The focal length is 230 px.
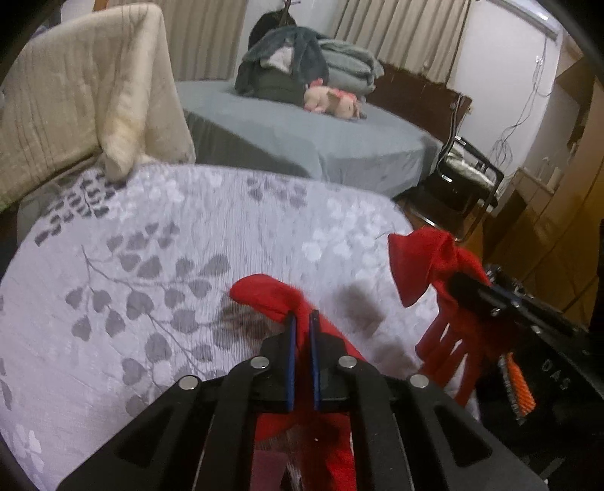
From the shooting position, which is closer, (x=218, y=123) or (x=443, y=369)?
(x=443, y=369)

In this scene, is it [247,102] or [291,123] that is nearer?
[291,123]

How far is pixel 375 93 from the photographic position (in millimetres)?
1904

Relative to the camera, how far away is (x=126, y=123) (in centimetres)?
20.6

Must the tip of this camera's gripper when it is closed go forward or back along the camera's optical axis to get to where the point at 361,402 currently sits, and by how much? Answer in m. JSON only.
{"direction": "back", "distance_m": 0.072}

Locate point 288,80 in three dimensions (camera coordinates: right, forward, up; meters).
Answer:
(-0.069, 0.997, 0.971)

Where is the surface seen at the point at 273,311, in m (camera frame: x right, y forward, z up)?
(-0.017, 0.138, -0.033)

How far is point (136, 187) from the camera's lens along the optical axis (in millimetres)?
249

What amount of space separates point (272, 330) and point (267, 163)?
1.712 feet

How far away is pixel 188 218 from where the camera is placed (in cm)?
23.5

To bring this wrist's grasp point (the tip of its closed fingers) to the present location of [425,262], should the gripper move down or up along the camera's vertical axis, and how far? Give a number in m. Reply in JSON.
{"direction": "up", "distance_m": 0.032}

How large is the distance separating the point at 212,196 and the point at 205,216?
0.129 feet

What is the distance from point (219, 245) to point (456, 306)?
0.211 m

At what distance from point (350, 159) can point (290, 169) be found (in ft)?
0.760

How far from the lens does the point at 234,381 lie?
0.069m

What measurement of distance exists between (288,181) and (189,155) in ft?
1.011

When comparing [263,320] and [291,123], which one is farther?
[291,123]

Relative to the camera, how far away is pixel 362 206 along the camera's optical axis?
330 millimetres

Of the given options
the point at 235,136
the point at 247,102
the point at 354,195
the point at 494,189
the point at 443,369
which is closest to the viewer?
the point at 443,369

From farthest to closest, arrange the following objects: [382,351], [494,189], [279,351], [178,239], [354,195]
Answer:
[494,189]
[354,195]
[178,239]
[382,351]
[279,351]

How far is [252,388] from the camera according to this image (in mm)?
69

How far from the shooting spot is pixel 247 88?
1.067 meters

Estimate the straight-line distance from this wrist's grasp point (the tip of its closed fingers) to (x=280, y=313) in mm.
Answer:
14

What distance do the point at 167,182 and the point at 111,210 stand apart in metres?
0.090

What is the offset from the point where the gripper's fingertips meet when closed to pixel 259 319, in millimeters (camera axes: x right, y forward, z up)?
(-33, 49, -15)

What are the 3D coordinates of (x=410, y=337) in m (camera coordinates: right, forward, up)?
(0.104, 0.194, -0.076)

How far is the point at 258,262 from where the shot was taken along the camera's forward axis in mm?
219
